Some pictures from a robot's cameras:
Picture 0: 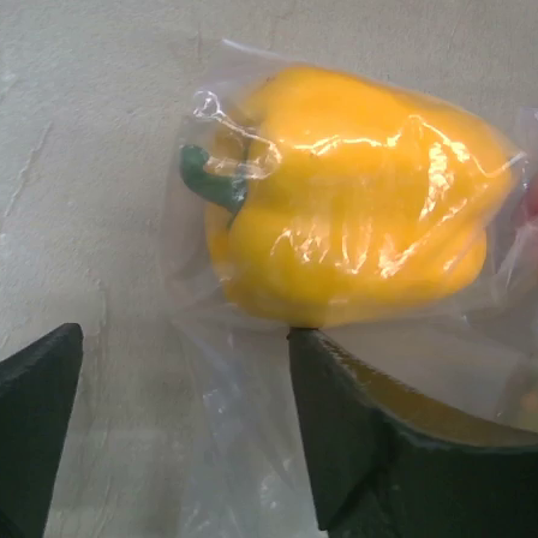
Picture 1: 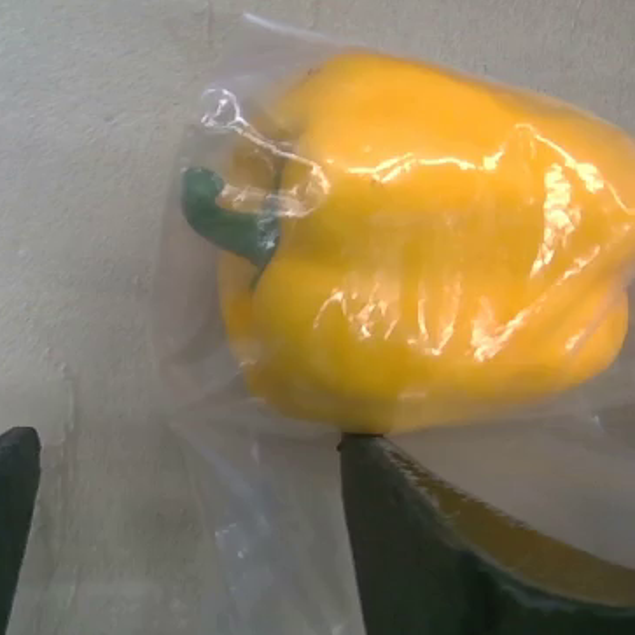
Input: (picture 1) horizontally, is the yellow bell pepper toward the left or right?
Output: right
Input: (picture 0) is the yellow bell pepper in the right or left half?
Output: right
